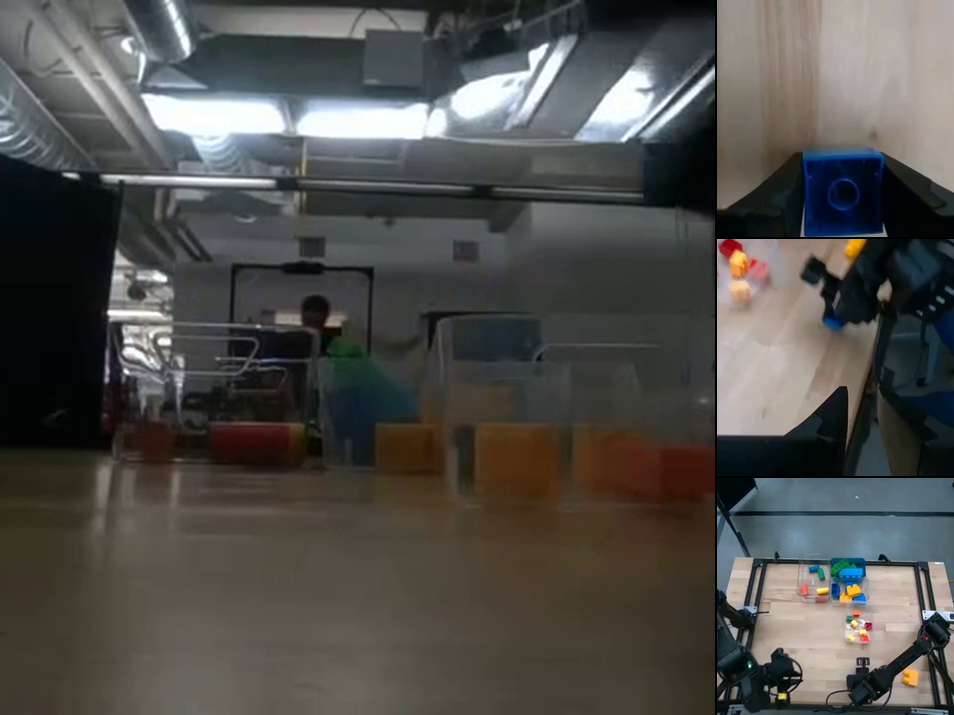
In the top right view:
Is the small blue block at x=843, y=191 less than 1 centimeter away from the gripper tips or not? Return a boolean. false
